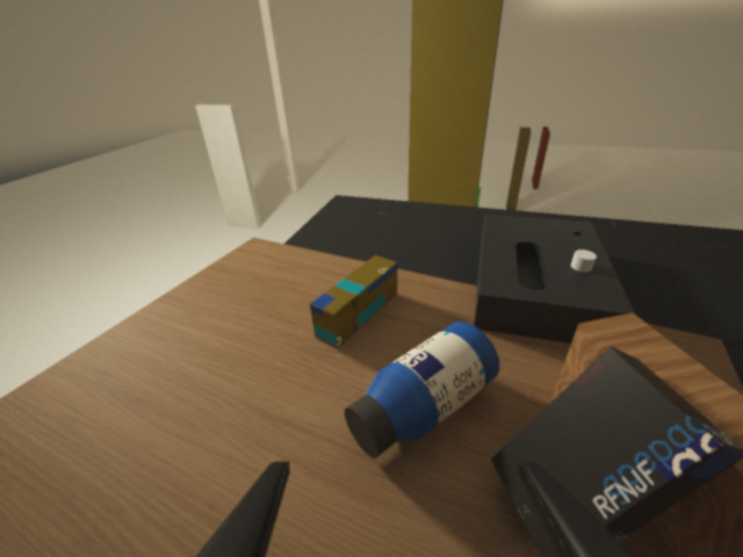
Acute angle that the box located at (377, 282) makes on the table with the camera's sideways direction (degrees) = 54
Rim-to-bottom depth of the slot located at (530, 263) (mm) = 14
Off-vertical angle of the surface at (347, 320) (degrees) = 0
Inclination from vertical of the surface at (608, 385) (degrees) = 34
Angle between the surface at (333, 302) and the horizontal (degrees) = 0
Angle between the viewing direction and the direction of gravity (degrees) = 56
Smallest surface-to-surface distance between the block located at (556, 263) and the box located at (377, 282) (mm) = 70
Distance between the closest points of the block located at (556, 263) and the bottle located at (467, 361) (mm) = 41
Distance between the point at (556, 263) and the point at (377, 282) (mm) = 152
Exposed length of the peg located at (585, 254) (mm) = 12
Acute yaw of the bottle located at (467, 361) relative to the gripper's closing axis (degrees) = 39
